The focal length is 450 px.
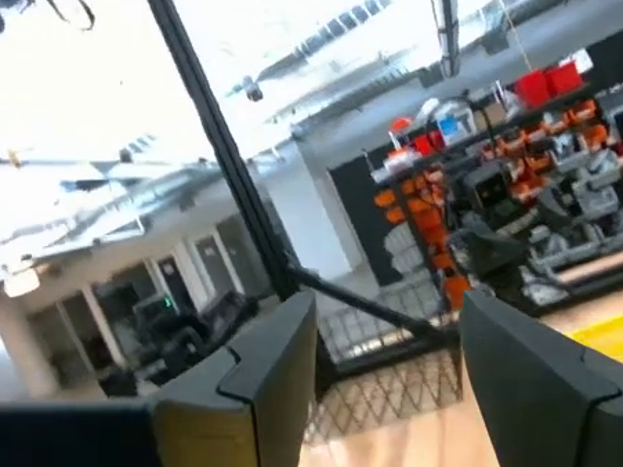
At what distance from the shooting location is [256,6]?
368.3 centimetres

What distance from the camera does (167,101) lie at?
14.172 feet

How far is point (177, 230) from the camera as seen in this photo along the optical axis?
4859 millimetres

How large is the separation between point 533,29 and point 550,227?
4466 mm

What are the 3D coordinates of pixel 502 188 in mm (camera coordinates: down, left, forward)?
(-61, -260, 588)

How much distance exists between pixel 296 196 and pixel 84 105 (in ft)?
7.05

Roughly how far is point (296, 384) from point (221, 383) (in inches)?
0.86

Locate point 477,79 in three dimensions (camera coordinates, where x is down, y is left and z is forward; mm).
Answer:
(-1582, -1704, 4438)

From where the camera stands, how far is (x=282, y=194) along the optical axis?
4945 millimetres

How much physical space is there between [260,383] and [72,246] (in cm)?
538.4

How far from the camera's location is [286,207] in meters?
4.94

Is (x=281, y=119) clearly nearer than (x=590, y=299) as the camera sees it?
No

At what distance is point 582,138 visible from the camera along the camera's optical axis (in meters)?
2.15

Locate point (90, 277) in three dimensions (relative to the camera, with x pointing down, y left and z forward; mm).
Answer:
(456, 2309, 4836)

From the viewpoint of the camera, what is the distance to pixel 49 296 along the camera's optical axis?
4.80 m

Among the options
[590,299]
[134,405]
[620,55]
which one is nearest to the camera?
[134,405]

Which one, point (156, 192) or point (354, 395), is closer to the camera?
point (354, 395)

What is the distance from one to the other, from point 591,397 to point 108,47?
4.18 meters

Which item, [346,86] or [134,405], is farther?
[346,86]

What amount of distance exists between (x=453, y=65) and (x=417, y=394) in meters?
4.51

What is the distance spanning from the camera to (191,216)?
485.3 cm

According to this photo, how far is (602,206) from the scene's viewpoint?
201.1cm

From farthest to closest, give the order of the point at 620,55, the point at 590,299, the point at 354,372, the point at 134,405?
1. the point at 620,55
2. the point at 354,372
3. the point at 590,299
4. the point at 134,405
